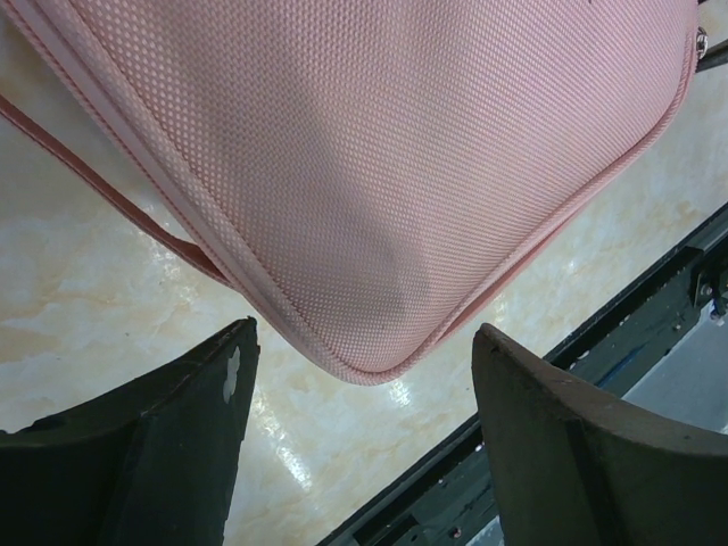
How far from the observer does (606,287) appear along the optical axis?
45.7cm

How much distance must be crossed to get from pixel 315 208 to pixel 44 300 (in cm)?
13.1

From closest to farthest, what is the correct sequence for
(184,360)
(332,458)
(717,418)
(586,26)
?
(184,360)
(586,26)
(332,458)
(717,418)

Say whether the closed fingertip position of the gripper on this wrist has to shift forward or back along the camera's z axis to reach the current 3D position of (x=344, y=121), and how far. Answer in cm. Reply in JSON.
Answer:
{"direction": "back", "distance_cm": 2.1}

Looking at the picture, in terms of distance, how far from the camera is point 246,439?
0.280m

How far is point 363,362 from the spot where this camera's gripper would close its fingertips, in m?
0.022

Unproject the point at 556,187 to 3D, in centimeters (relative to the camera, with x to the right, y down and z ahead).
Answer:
(7.3, -3.2, 18.6)

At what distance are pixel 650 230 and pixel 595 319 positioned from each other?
9.7cm

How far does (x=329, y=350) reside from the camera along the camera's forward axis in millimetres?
158

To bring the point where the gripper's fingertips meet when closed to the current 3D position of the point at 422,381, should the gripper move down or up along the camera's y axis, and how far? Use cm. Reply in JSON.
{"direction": "down", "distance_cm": 5.8}

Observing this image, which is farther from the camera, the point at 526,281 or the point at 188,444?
the point at 526,281

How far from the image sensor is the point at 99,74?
10.1 cm

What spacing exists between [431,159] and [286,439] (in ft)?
0.697

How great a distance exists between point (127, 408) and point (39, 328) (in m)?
0.146

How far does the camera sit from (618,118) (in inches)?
7.46

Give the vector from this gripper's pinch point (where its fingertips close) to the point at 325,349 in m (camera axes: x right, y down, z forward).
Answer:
(-0.011, 0.005, 0.007)

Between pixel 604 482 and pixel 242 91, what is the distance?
0.343 ft

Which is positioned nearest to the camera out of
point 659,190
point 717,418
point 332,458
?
point 332,458

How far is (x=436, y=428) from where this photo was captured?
1.260 ft

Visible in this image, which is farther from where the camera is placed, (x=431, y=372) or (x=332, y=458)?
(x=431, y=372)

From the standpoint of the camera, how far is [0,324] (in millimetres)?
188

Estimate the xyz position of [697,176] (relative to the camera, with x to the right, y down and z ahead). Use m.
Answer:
(0.327, -0.094, 0.478)

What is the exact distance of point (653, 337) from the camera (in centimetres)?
54.8

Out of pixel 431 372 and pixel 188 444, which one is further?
pixel 431 372

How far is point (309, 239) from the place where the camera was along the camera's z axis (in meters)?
0.138

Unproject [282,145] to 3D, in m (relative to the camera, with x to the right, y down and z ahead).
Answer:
(-0.020, -0.032, 0.123)

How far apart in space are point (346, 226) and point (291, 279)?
0.071ft
